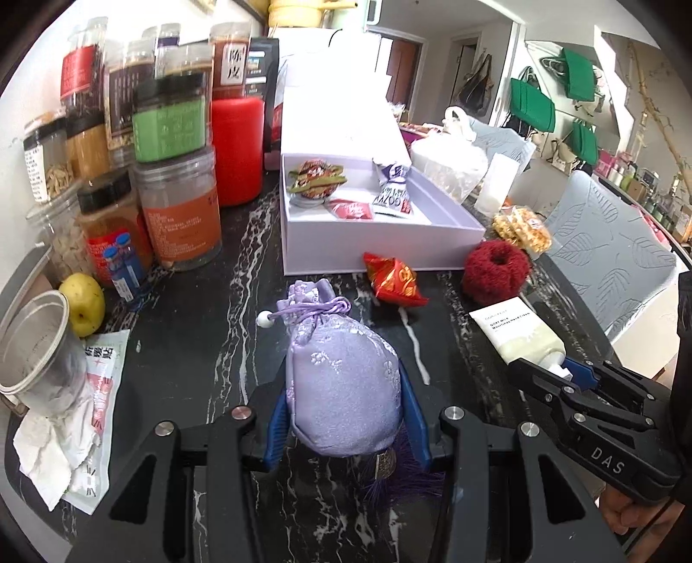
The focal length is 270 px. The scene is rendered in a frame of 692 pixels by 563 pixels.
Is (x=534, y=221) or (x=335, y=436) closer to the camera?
(x=335, y=436)

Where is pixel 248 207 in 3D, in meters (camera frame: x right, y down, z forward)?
(-0.135, -0.121, 0.343)

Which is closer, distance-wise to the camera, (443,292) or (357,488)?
(357,488)

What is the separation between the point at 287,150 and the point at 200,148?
204 mm

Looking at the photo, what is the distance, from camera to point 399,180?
1.211 feet

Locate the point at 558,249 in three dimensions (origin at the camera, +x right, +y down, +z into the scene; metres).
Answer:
(0.592, -0.120, 0.552)

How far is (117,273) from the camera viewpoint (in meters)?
0.16

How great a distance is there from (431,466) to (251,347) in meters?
0.16

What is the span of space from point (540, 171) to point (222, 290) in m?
2.61

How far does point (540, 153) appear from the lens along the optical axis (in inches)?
63.37

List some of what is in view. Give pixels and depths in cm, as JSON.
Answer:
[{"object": "lavender drawstring sachet", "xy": [342, 381], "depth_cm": 8.6}, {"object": "black marble worktop", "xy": [195, 347], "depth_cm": 17.9}]

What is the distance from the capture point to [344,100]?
1.430 ft

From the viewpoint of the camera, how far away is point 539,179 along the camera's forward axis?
1734 mm

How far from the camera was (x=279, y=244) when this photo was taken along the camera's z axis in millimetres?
288

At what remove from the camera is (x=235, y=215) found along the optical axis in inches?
12.76

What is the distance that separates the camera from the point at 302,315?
107 millimetres

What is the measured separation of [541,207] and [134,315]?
2556 millimetres

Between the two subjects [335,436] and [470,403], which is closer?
[335,436]
